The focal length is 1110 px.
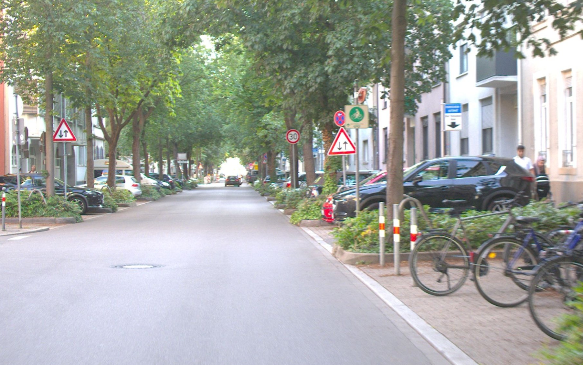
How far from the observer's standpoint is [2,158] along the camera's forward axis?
53.9m

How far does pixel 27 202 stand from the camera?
33564 millimetres

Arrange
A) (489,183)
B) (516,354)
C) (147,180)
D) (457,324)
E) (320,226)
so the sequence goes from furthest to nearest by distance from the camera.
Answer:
(147,180) → (320,226) → (489,183) → (457,324) → (516,354)

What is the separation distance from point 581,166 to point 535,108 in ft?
14.8

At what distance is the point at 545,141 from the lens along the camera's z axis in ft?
102

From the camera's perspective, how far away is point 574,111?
28.5m

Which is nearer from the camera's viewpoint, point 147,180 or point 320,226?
point 320,226

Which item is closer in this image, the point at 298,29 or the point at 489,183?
the point at 489,183

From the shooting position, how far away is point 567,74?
1134 inches

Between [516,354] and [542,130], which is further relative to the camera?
[542,130]

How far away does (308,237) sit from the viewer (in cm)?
2414

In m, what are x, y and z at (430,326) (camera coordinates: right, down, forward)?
(1.33, 1.36, 10.59)

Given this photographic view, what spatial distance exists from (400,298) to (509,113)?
23441 millimetres

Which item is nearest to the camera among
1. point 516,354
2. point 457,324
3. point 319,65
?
point 516,354

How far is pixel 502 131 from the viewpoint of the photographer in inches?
1399

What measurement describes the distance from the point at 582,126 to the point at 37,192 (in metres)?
16.6

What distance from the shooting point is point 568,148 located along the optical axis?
28.8 metres

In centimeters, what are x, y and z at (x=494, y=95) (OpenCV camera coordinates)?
(674, -286, 3676)

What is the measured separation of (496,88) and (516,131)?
210cm

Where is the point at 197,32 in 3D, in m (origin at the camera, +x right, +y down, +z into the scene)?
(-2.54, -4.03, 30.12)

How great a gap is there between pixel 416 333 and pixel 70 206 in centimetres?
2520

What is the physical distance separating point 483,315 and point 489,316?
59 mm

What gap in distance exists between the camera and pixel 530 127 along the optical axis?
3239 cm
